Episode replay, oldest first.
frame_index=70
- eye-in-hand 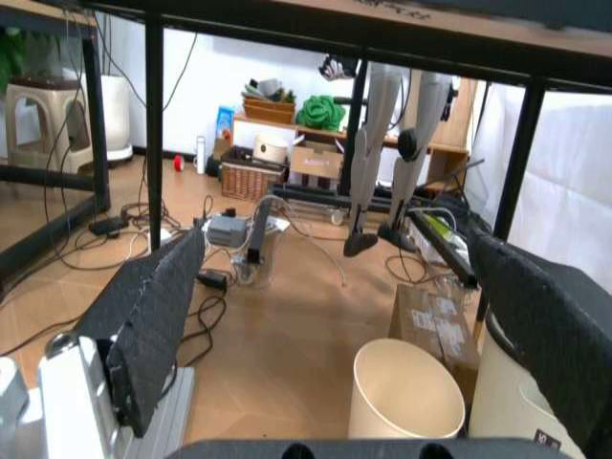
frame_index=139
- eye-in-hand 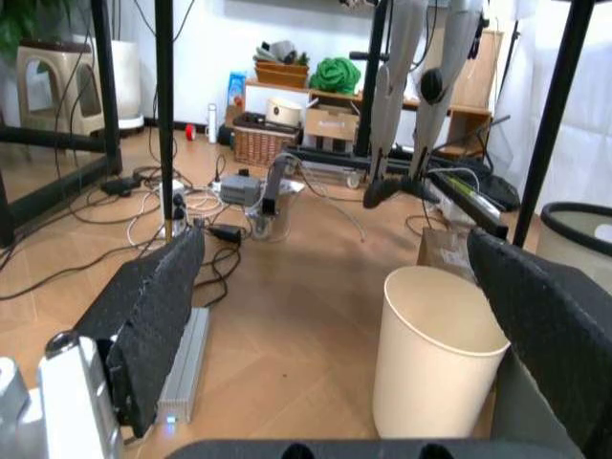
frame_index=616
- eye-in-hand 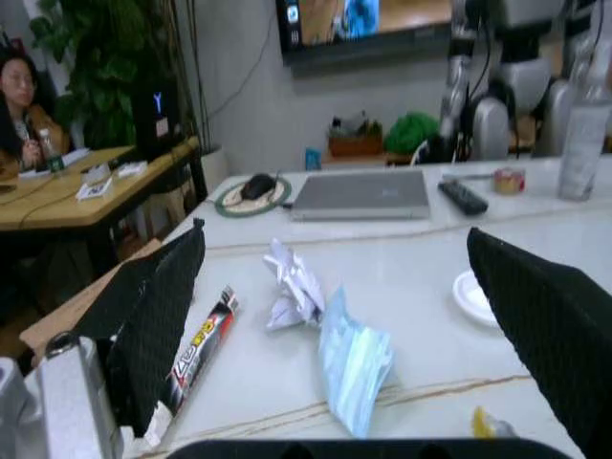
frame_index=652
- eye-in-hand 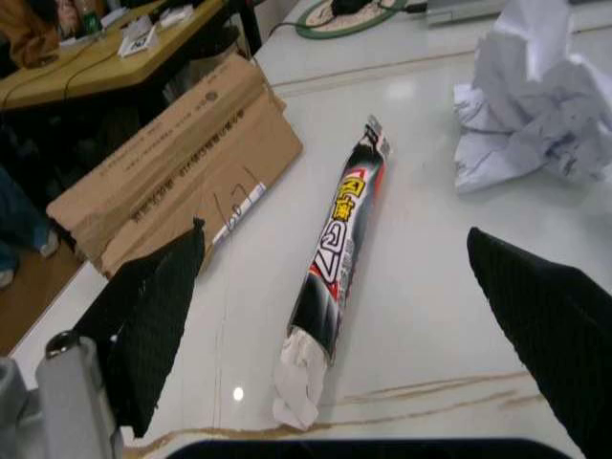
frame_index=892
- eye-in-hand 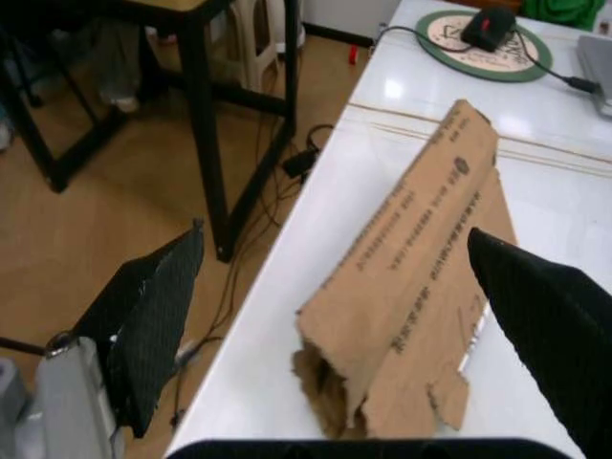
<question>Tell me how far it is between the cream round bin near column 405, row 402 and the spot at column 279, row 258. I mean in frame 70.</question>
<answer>~94.5 cm</answer>
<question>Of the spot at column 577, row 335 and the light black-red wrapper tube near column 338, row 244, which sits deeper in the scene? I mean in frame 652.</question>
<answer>Farther: the light black-red wrapper tube near column 338, row 244</answer>
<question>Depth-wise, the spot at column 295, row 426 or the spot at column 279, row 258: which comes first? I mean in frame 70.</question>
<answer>Looks like the spot at column 295, row 426.</answer>
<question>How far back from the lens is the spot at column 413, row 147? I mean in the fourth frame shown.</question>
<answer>Roughly 30.4 cm from the viewpoint.</answer>
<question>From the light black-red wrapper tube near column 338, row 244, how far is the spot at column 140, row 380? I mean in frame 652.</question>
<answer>They're about 15.5 cm apart.</answer>
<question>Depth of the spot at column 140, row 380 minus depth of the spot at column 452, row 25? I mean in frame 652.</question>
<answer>My estimate is -36.5 cm.</answer>
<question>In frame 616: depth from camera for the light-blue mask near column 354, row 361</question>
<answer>Depth: 35.8 cm.</answer>
